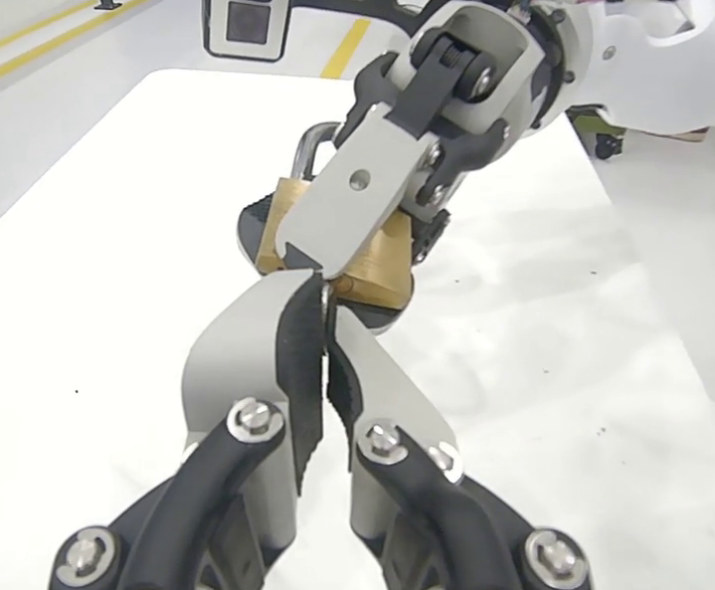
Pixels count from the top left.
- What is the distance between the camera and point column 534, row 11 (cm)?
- Roughly 19.4 centimetres.
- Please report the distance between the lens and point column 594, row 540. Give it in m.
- Maybe 0.261 metres.
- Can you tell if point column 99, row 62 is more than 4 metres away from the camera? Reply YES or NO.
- NO.
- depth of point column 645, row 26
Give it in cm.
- 25.4 centimetres, roughly.
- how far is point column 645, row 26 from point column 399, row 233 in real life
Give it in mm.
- I get 211 millimetres.
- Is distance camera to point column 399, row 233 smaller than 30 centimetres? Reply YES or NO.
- YES.
